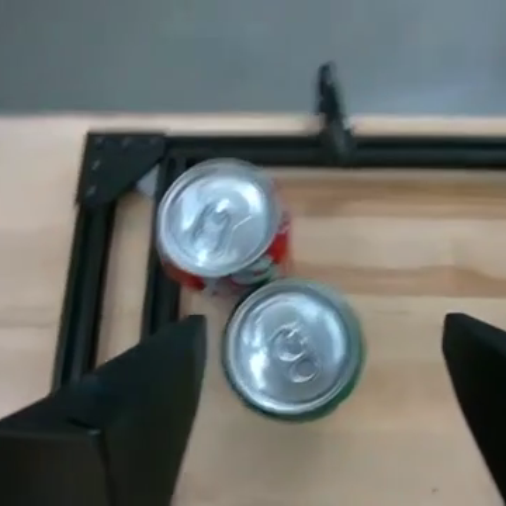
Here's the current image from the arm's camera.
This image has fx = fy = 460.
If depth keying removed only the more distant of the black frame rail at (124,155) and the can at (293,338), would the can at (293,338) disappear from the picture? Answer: no
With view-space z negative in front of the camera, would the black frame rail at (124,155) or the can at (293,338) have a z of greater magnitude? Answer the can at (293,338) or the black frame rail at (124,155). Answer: the black frame rail
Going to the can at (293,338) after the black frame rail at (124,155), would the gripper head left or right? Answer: right
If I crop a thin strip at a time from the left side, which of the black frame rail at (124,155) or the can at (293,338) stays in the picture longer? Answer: the can
